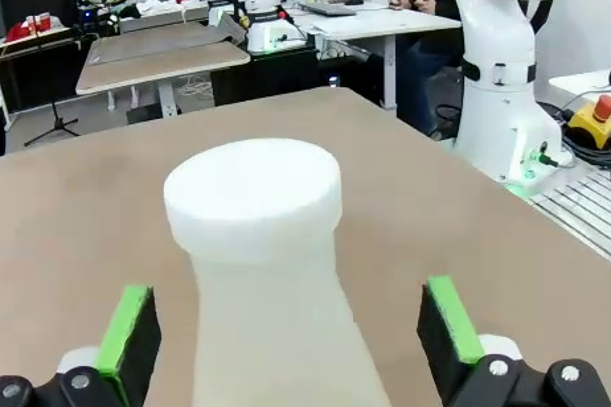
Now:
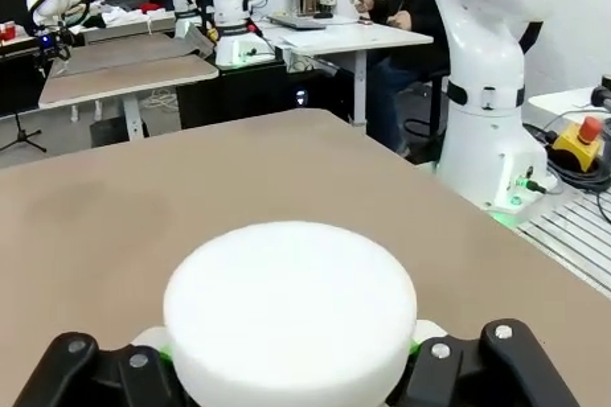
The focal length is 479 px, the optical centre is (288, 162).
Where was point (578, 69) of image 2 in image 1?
[603, 53]
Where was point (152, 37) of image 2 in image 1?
[186, 26]
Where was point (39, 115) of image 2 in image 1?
[75, 104]
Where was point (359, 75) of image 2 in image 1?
[388, 60]
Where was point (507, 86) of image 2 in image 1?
[517, 62]
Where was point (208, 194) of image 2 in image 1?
hidden
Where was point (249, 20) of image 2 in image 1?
[280, 7]
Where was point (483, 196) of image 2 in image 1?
[497, 169]
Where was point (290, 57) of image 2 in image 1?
[322, 43]
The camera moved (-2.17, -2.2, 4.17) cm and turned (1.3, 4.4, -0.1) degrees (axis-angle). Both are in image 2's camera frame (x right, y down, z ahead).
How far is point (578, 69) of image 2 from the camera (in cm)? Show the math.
In image 1: (603, 53)
Lens distortion: too large to triangulate
Depth by eye ≈ 227.2 cm
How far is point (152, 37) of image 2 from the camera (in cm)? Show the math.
In image 1: (186, 26)
Lens distortion: too large to triangulate
Depth by eye ≈ 236.7 cm
